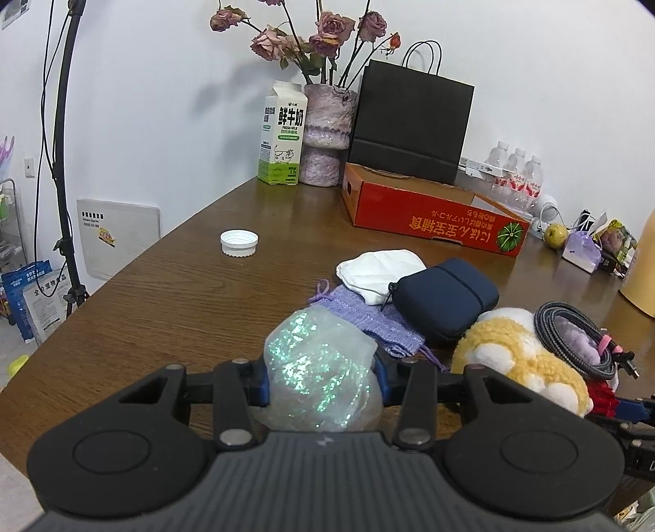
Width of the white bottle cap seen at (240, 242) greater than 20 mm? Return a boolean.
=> true
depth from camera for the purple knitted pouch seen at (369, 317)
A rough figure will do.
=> Depth: 24 cm.
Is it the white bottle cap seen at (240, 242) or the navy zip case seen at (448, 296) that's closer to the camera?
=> the navy zip case
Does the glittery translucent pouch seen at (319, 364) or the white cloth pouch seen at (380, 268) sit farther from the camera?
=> Probably the white cloth pouch.
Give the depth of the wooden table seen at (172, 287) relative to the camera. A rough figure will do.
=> Maybe 25 cm.
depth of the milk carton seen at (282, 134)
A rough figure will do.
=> Its depth is about 61 cm.
